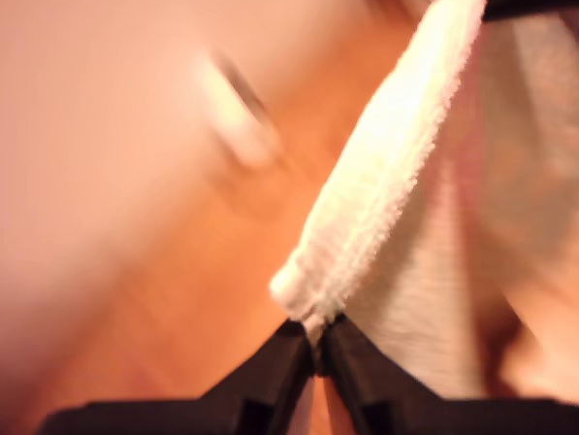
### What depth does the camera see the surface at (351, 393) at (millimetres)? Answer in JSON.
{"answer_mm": 82}

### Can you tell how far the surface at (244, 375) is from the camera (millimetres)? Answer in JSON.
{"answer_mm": 89}

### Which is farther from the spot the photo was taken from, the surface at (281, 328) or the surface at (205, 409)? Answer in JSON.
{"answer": "surface at (281, 328)"}

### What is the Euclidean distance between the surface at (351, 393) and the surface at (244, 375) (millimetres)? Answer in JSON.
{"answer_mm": 22}

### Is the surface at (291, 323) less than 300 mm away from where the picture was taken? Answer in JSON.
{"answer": true}

